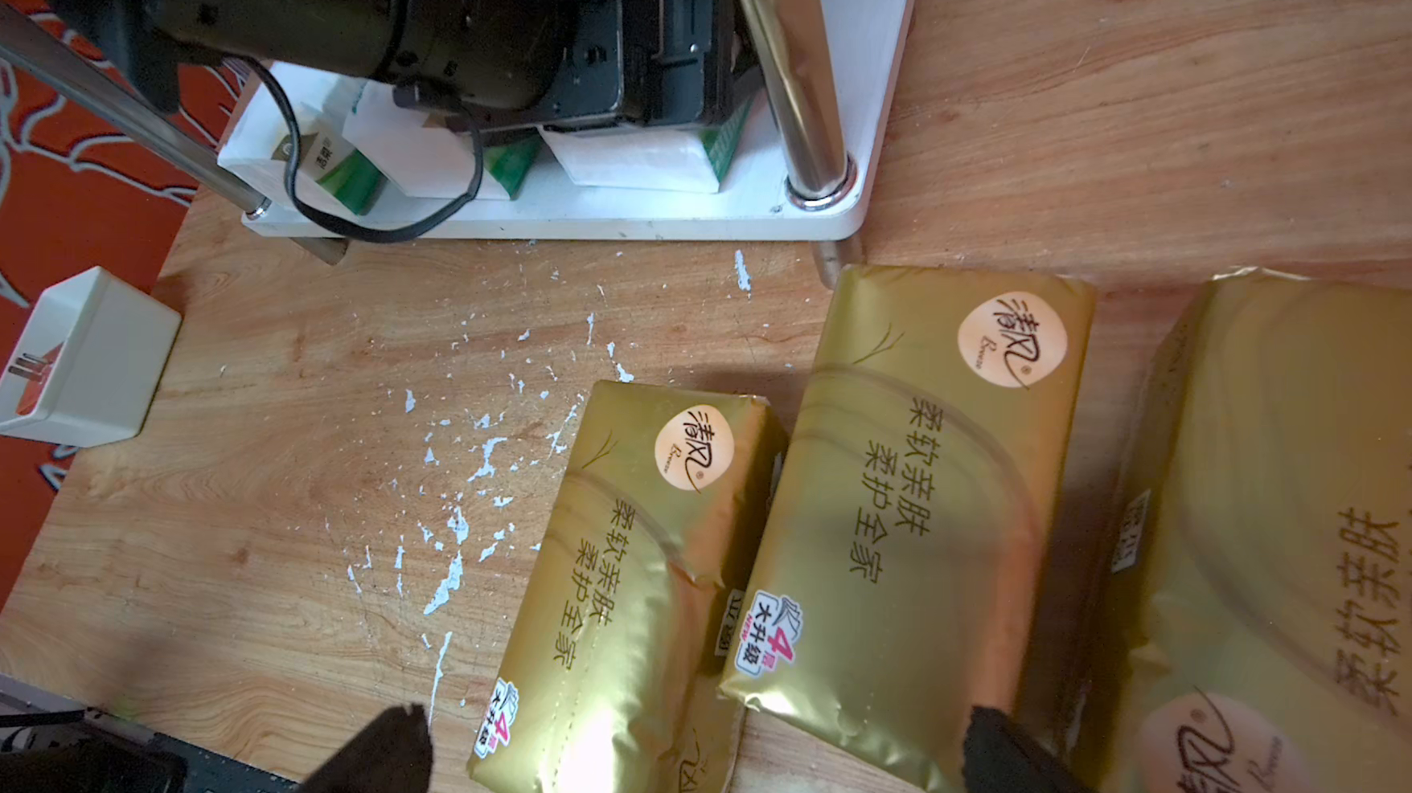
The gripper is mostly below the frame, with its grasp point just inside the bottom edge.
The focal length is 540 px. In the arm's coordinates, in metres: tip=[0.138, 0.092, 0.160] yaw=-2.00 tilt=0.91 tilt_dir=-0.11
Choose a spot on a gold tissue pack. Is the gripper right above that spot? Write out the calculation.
Gold tissue pack: pixel (1284, 732)
Spot straight below the gripper: (801, 712)
Gap right in the image ≈ 0.111 m
Gap up in the image ≈ 0.000 m
Image right, in the arm's axes = (cos(yaw), sin(yaw)) = (cos(-2.00), sin(-2.00)) = (-0.416, -0.909)
Image up, in the arm's axes = (-sin(yaw), cos(yaw)) = (0.909, -0.416)
Move = gap right × image right + gap up × image up = 0.111 × (-0.416, -0.909) + 0.000 × (0.909, -0.416) = (-0.046, -0.101) m
Goal = tip + move = (0.138, 0.092) + (-0.046, -0.101) = (0.092, -0.009) m
Distance to move = √((-0.046)² + (-0.101)²) = 0.111 m
Lined up (within 0.02 m)? 0.111 ≥ 0.02, so no
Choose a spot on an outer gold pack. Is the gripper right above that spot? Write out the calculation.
Outer gold pack: pixel (609, 735)
Spot straight below the gripper: (801, 712)
Gap right in the image ≈ -0.064 m
Gap up in the image ≈ -0.009 m
Image right, in the arm's axes = (cos(yaw), sin(yaw)) = (cos(-2.00), sin(-2.00)) = (-0.416, -0.909)
Image up, in the arm's axes = (-sin(yaw), cos(yaw)) = (0.909, -0.416)
Move = gap right × image right + gap up × image up = -0.064 × (-0.416, -0.909) + (-0.009) × (0.909, -0.416) = (0.018, 0.062) m
Goal = tip + move = (0.138, 0.092) + (0.018, 0.062) = (0.156, 0.154) m
Distance to move = √(0.018² + 0.062²) = 0.065 m
Lined up (within 0.02 m)? 0.065 ≥ 0.02, so no
